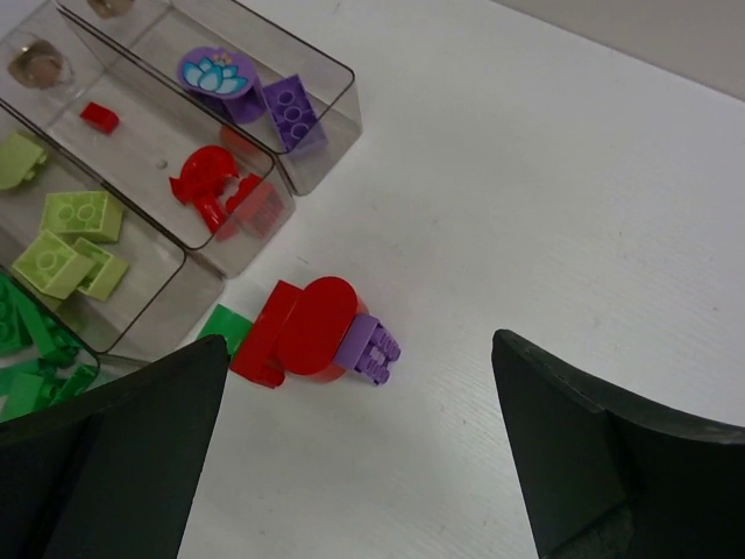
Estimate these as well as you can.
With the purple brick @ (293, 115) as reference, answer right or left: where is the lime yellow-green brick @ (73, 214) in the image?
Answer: left
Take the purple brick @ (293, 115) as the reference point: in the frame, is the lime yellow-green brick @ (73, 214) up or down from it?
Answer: down
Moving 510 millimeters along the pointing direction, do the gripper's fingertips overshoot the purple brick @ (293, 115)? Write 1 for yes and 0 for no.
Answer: 1
